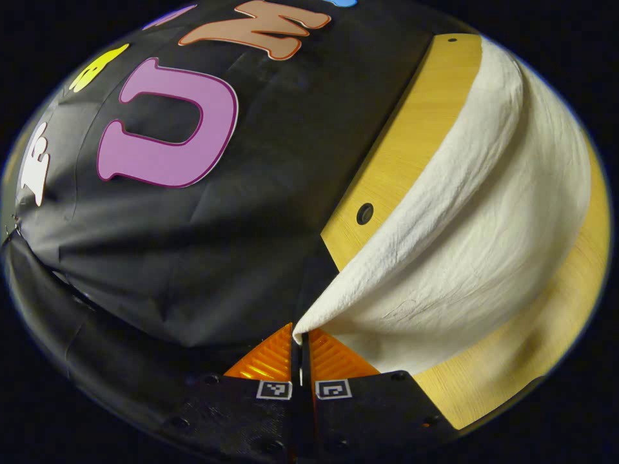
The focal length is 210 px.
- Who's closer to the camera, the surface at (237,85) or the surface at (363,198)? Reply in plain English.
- Checking the surface at (237,85) against the surface at (363,198), the one with less depth is the surface at (237,85).
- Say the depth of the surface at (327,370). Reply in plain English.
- The surface at (327,370) sits 8 cm from the camera.
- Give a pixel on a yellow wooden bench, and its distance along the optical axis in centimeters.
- (406,161), 39 cm
